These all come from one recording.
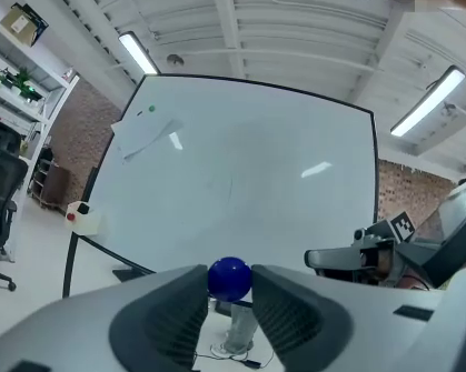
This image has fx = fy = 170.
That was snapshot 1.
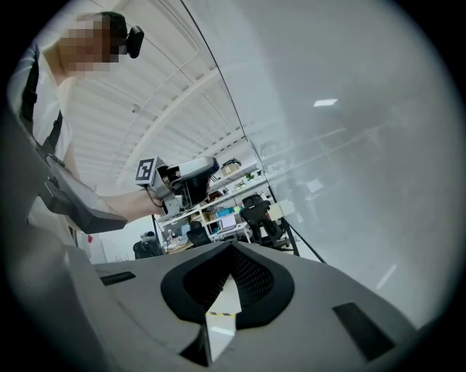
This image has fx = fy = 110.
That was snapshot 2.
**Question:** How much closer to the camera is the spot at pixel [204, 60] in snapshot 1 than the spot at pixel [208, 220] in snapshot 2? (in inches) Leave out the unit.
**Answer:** 48

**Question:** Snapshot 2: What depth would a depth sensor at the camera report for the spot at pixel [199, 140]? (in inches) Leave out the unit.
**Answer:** 121

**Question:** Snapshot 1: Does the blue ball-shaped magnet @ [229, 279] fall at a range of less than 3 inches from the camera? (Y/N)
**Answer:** N.

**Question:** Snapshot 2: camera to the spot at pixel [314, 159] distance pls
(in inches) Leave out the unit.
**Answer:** 7

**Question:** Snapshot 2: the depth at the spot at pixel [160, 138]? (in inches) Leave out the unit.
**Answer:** 94

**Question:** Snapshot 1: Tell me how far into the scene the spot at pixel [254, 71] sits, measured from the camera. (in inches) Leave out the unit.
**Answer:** 88

